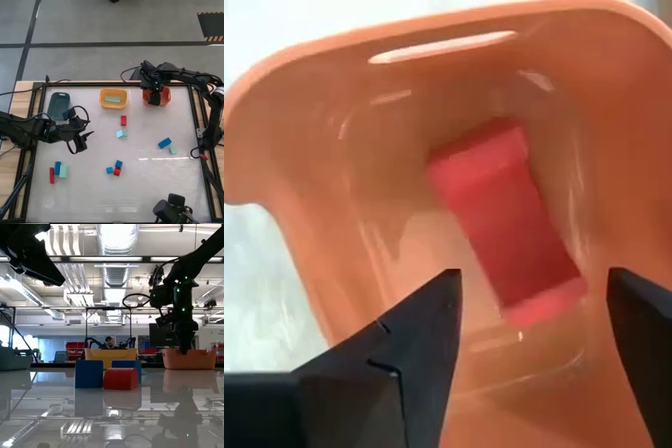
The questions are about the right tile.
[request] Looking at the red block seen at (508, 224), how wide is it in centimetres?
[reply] 3.0 cm
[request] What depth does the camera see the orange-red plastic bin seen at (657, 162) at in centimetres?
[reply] 11.9 cm
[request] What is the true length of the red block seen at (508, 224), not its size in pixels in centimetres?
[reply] 7.1 cm
